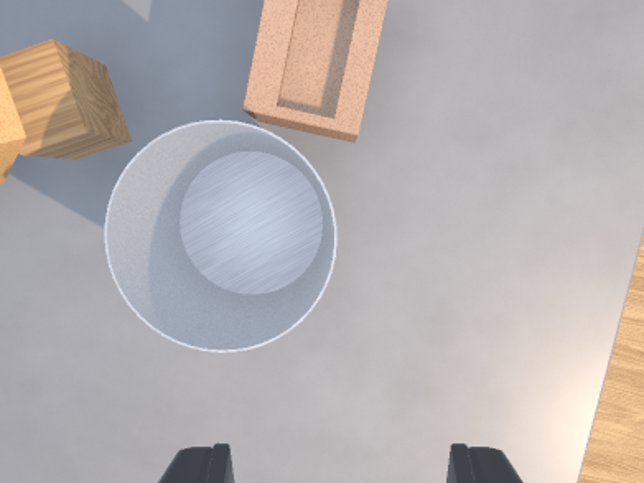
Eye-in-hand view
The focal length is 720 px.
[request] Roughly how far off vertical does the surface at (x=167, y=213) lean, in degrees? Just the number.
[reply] 8
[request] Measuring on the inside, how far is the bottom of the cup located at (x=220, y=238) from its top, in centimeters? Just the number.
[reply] 10.8
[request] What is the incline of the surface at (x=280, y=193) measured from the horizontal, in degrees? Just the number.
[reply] 0
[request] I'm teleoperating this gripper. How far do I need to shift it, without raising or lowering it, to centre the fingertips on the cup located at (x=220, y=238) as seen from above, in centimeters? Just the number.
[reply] 5.3
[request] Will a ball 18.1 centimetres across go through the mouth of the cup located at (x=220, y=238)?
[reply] No.
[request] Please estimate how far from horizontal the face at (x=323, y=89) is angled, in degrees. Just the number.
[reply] 0
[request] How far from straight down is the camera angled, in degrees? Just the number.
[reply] 5
